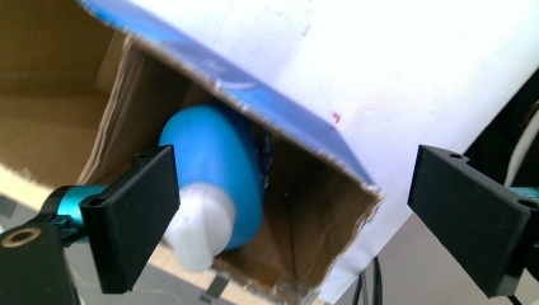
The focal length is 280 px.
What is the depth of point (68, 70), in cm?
25.4
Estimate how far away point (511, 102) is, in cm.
31.9
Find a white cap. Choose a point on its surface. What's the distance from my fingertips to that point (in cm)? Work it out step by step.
Where the fingertips would meet: at (293, 170), depth: about 11.4 cm
White cap: at (198, 231), depth: about 11.3 cm
Forward = object depth - fingertip depth = 11.3 - 11.4 = -0.1 cm
Right of the fingertips: about -3.9 cm
Down from the fingertips: about 2.5 cm
Straight-line distance = sqrt(forward^2 + right^2 + down^2) = sqrt((-0.1)^2 + (-3.9)^2 + 2.5^2) = 4.6 cm
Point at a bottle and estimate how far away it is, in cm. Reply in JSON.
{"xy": [216, 223], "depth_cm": 12.0}
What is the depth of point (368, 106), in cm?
29.6
